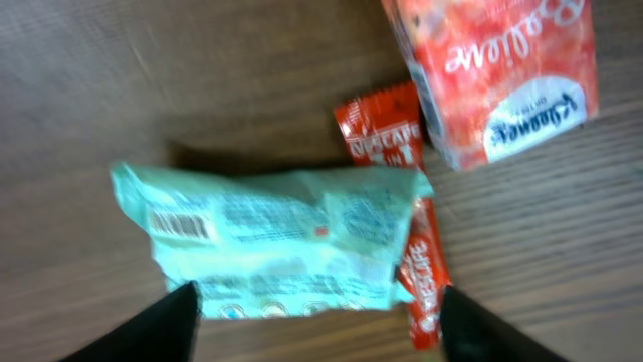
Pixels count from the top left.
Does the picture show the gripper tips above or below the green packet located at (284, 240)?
In the picture, the gripper tips are below the green packet located at (284, 240).
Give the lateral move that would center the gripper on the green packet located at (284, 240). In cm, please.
My estimate is 1.4 cm to the left.
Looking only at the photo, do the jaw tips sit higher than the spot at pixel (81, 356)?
Yes.
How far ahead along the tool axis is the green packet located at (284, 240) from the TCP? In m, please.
Approximately 0.038 m.
